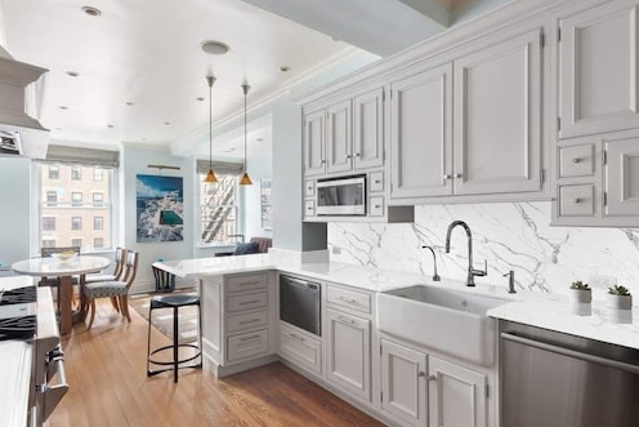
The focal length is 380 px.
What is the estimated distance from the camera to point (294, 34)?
9.49 ft

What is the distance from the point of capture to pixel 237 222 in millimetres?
8215

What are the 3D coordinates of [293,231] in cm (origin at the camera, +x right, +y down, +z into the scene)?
(-27, 18, 384)

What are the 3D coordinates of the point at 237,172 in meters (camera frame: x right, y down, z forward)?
(-1.75, -0.88, 8.14)

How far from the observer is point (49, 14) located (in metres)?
2.57

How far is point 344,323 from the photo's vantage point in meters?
2.66

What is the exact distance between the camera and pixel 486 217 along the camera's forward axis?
247 centimetres

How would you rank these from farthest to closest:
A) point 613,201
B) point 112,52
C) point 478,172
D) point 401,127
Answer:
1. point 112,52
2. point 401,127
3. point 478,172
4. point 613,201

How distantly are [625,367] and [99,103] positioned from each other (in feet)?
17.2

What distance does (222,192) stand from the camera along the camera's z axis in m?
8.03

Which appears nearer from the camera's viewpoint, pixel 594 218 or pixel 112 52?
pixel 594 218

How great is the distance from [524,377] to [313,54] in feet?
9.23

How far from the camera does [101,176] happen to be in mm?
6906

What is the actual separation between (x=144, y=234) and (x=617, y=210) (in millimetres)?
6862

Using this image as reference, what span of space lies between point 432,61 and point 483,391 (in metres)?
1.95

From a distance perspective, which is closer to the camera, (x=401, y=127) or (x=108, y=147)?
(x=401, y=127)

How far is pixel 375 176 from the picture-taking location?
2888 millimetres

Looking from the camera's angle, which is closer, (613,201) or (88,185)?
(613,201)

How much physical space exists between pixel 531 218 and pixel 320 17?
1.73 meters

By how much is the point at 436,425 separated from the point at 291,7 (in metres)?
2.46

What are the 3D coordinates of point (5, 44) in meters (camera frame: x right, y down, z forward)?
(-2.44, -1.31, 2.97)

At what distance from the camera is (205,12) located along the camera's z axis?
2.58 meters

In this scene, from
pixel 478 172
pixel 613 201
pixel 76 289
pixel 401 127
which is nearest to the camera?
pixel 613 201
